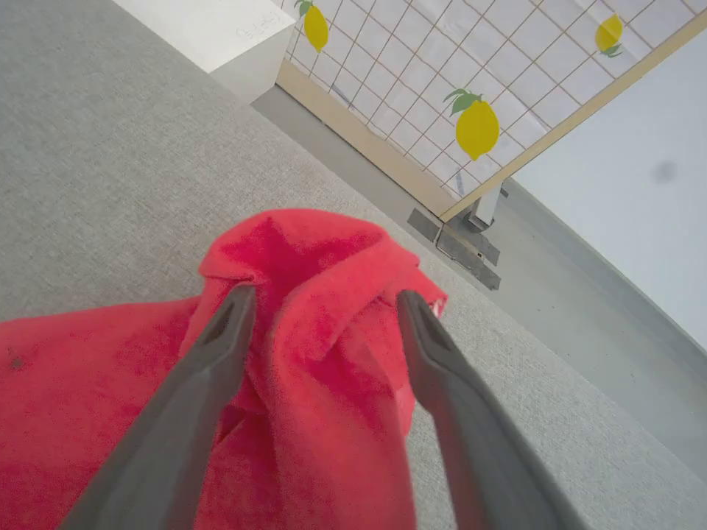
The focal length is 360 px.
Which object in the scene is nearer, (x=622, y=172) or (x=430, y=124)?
(x=430, y=124)

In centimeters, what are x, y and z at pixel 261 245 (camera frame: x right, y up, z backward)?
(-2.8, 0.6, -10.8)

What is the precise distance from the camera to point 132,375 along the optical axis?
4.33 inches

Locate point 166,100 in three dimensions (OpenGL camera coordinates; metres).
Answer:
(-0.109, 0.097, -0.200)

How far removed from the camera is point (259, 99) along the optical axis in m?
0.745

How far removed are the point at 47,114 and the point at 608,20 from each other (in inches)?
24.35

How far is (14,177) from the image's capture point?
0.140 metres

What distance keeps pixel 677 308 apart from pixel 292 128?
3.302 feet

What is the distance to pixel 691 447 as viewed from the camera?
36.45 inches

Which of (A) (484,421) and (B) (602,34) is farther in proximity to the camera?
(B) (602,34)

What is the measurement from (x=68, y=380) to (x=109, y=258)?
6.3 cm

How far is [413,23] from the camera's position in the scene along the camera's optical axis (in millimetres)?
572

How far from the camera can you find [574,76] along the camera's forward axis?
53.9cm

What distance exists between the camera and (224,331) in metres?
0.084

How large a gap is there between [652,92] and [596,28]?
26.6 cm

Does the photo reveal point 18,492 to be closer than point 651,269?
Yes

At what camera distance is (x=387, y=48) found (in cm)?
61.5

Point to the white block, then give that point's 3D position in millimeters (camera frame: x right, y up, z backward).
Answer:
(224, 34), at (-204, 368, -551)
